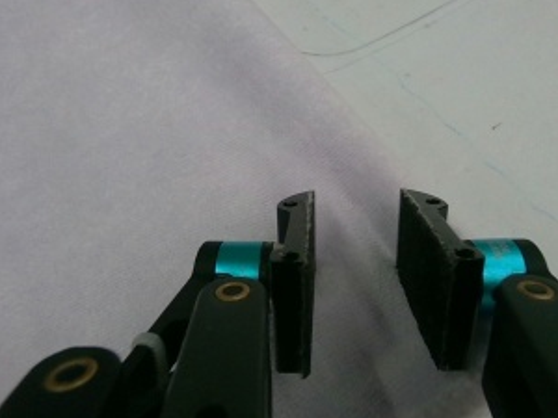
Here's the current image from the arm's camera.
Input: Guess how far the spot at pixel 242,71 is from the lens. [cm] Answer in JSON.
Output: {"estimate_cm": 15.8}
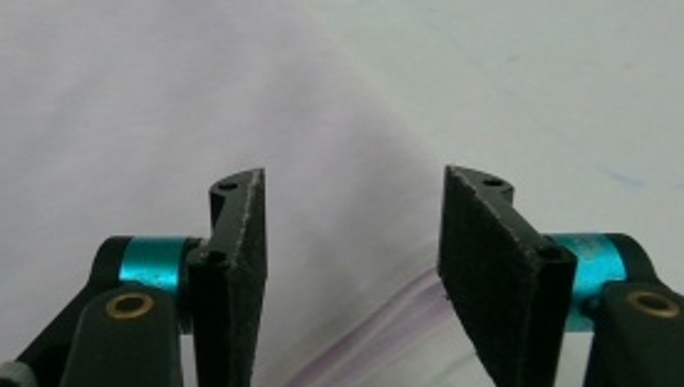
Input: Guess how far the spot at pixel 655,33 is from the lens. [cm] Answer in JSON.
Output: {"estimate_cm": 20.8}
